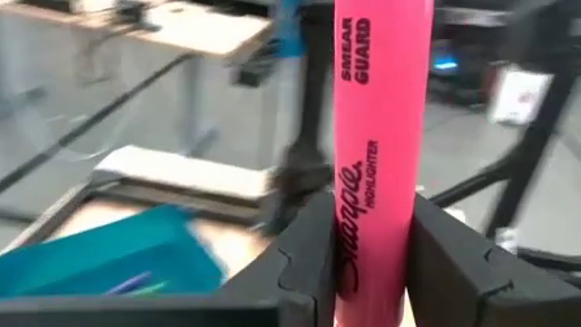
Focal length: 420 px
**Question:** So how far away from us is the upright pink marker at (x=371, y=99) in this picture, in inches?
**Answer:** About 2.9 in.

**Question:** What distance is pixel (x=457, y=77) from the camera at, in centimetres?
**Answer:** That's 411.7 cm.

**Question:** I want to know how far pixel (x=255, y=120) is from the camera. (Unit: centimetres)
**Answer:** It's about 324.0 cm away.

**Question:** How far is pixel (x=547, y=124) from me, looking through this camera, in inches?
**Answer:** Roughly 23.4 in from the viewpoint.

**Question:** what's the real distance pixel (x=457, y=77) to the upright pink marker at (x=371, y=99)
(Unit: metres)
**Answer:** Best guess: 4.469 m.

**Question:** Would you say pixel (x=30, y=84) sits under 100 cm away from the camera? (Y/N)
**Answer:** N

